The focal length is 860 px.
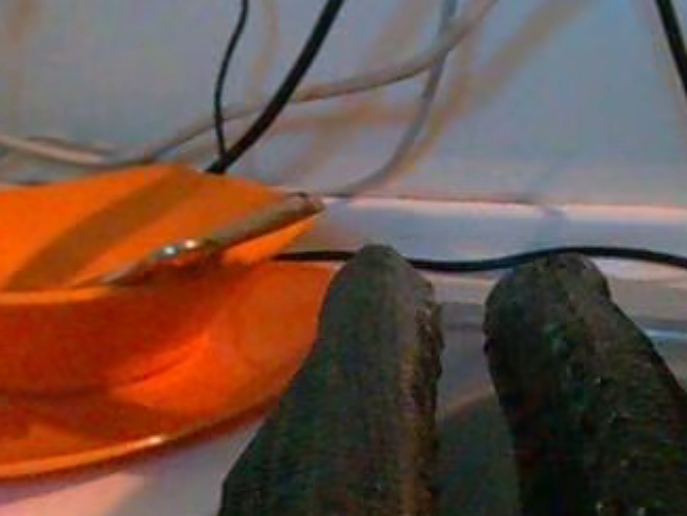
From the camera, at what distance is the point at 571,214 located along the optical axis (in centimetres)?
41.9

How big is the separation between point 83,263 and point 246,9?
154 mm

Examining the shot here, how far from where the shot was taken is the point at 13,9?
1.658 ft

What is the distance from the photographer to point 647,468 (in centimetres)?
6.3

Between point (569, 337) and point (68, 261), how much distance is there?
1.137 ft

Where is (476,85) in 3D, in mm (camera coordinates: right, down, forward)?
(67, -87, 416)

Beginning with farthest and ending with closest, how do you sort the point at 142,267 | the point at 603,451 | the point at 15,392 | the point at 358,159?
the point at 358,159, the point at 15,392, the point at 142,267, the point at 603,451

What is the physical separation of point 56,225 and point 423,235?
0.590 ft

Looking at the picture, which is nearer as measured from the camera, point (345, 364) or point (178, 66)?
point (345, 364)

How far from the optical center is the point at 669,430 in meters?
0.07

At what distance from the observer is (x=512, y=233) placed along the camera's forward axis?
429 millimetres

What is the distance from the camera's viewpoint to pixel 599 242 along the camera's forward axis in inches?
16.29

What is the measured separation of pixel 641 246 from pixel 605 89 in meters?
0.08

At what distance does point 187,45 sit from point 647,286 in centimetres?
27.4

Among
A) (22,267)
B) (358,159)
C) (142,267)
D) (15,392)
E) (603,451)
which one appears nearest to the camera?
(603,451)

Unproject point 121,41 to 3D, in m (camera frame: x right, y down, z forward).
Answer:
(-0.124, -0.123, 0.481)

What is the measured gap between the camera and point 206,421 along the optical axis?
0.29 m

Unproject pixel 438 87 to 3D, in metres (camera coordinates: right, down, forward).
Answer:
(0.049, -0.087, 0.423)

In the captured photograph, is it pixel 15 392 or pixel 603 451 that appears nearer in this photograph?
pixel 603 451

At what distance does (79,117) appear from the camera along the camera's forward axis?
0.51 m

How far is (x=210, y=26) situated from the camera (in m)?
0.46

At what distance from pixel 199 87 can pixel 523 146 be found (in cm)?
18.0

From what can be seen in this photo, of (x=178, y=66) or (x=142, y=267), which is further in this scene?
(x=178, y=66)
